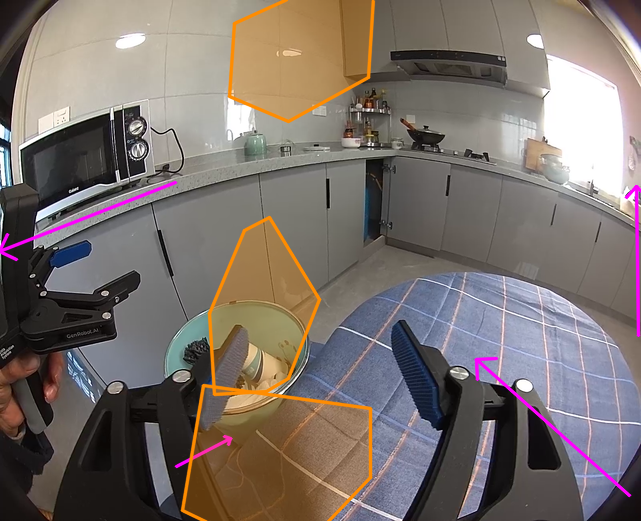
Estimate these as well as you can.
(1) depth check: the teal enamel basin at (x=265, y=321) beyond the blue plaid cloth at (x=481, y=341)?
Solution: yes
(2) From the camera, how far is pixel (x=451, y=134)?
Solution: about 1720 millimeters
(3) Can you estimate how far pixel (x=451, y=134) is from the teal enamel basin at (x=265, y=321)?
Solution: about 2193 millimeters
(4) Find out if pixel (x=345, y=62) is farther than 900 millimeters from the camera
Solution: yes
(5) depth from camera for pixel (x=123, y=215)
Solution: about 490 millimeters
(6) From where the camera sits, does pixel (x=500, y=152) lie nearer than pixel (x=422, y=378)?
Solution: no
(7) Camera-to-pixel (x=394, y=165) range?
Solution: about 1664 millimeters
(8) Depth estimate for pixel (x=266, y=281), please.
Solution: about 1007 millimeters
